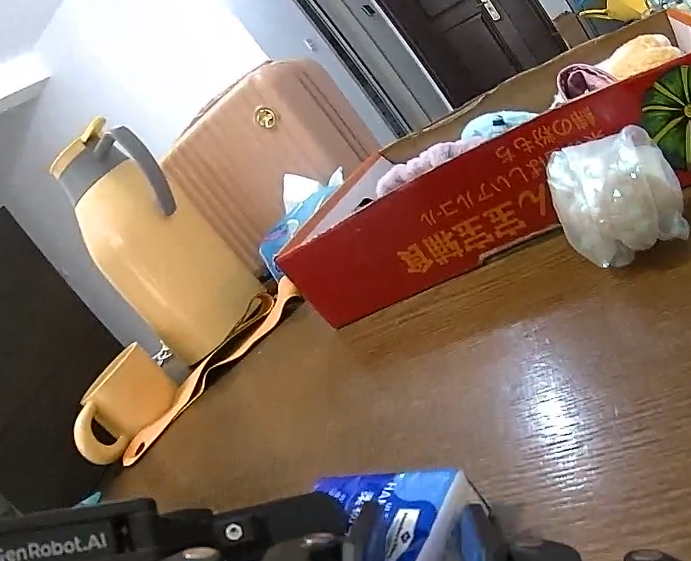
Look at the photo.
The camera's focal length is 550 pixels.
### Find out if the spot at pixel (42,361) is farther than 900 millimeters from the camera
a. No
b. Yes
a

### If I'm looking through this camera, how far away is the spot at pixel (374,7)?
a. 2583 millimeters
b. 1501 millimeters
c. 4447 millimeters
c

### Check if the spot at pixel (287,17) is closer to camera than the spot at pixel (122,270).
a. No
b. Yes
a

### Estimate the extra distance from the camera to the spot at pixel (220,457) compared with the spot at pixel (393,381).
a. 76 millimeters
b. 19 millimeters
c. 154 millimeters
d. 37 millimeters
a

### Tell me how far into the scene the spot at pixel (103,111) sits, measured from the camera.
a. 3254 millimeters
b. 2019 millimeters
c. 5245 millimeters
a

